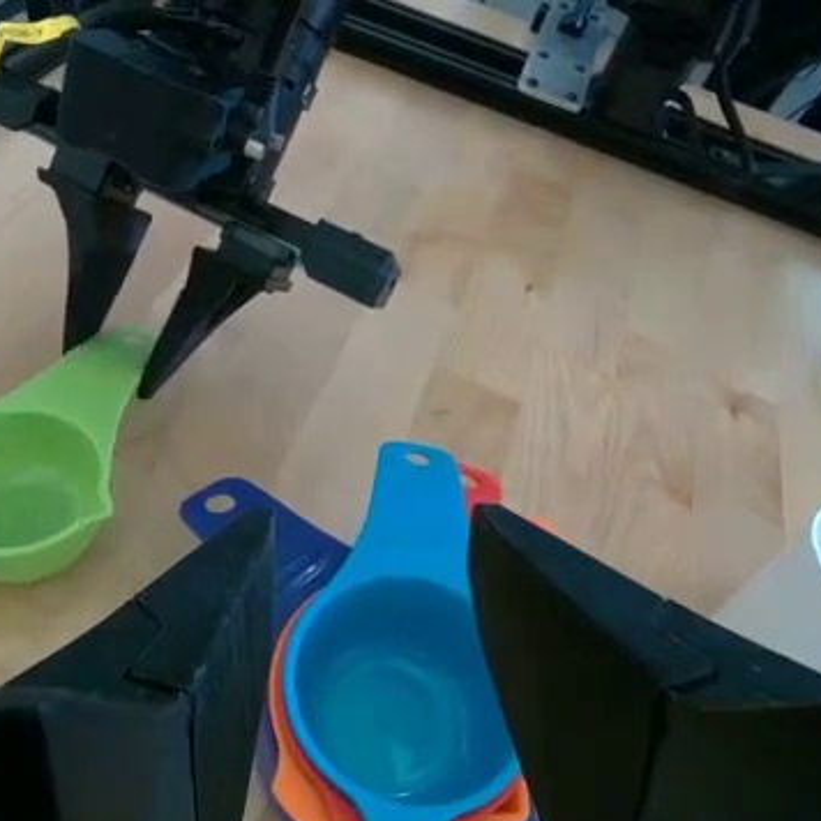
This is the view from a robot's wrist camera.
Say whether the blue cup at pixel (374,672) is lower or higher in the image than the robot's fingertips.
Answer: lower
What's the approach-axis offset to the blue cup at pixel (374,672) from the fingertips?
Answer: roughly 9.3 cm
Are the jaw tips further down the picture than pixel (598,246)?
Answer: yes
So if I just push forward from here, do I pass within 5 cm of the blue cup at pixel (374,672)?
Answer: no
